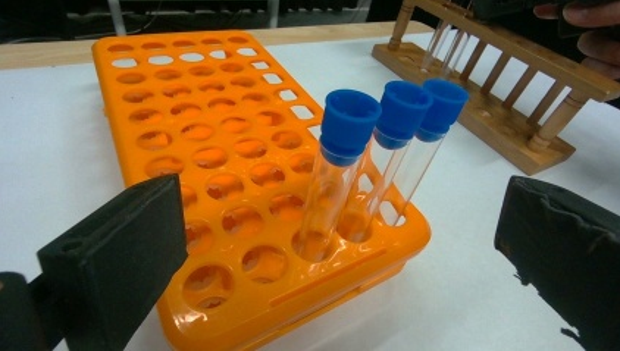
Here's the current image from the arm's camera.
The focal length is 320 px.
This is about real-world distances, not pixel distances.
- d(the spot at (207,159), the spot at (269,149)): 3.3 cm
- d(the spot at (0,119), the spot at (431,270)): 31.4 cm
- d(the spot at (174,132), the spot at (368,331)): 14.8 cm
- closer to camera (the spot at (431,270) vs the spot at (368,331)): the spot at (368,331)
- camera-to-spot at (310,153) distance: 18.1 cm
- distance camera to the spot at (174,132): 17.6 cm
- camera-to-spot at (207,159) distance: 17.0 cm
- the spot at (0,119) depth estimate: 22.8 cm
